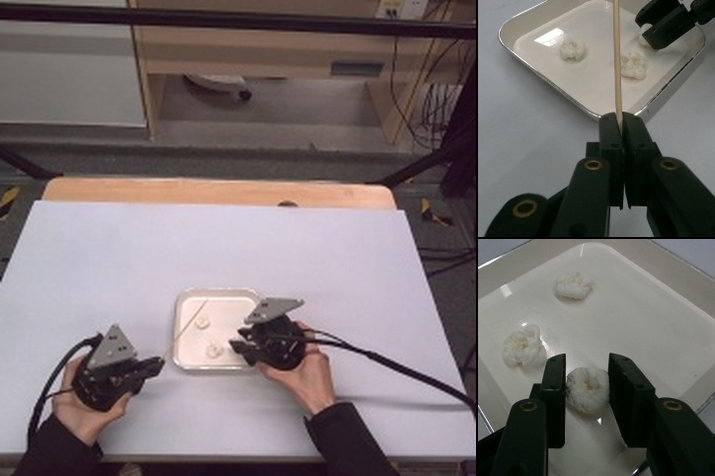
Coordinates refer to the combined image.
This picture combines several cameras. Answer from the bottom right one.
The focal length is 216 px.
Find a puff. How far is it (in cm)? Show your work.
Position in the image: (588, 387)
Endpoints: (587, 366), (587, 414)
Size in the image = 414 - 366 = 48 px
Actual size ≈ 2.0 cm
Depth = focal length × actual size / size in the image = 216 × 2.0 / 48 = 9.0 cm
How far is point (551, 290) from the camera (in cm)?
15.2
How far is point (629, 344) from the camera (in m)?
0.13
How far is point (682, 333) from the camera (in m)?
0.13
